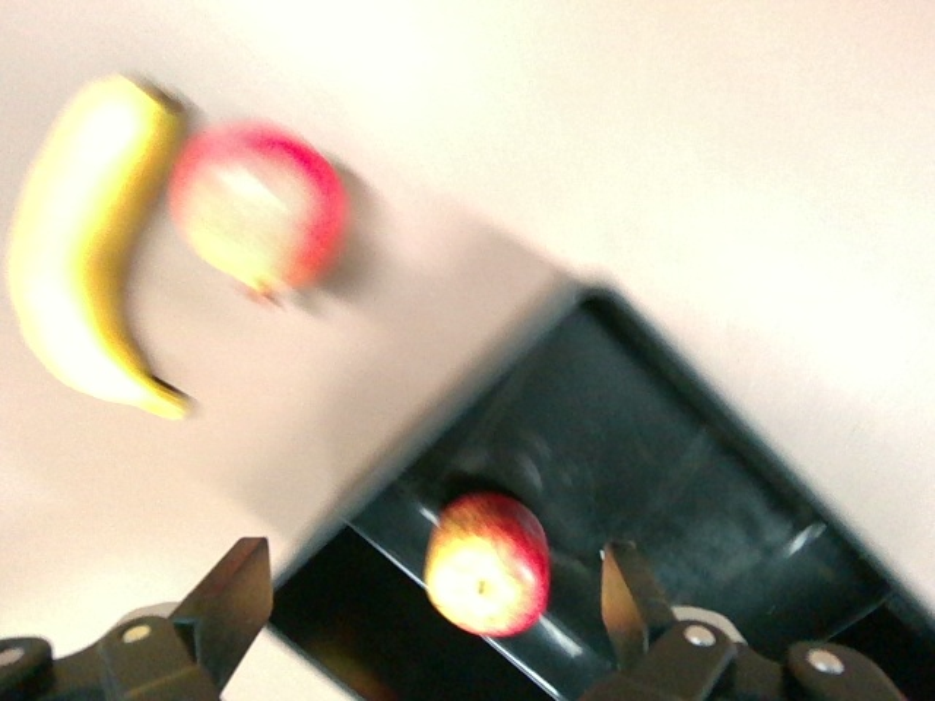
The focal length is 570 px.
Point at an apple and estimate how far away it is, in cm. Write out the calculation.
Position in the image: (488, 564)
Edges: (487, 492), (487, 636)
Apparent size = 636 − 492 = 144 px
Real size ≈ 7.6 cm
Depth = focal length × real size ÷ apparent size = 570 × 7.6 ÷ 144 = 30.1 cm
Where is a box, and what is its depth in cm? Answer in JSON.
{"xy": [688, 437], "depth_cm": 32.9}
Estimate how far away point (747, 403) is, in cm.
32.3
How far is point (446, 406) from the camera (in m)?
0.34
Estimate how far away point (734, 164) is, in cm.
28.8
